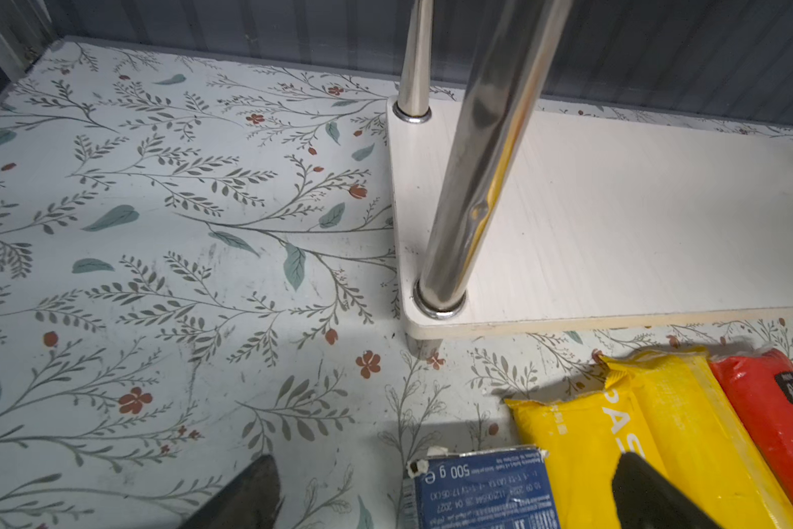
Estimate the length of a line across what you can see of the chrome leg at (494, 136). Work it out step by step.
Physical span ~ 2.0 cm
Opposite edges: (457, 123), (517, 145)
Span in pixels = sqrt((517 - 457)**2 + (145 - 123)**2) = 64 px
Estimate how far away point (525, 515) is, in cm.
16.8
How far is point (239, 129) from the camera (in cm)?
31.5
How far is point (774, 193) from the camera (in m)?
0.315
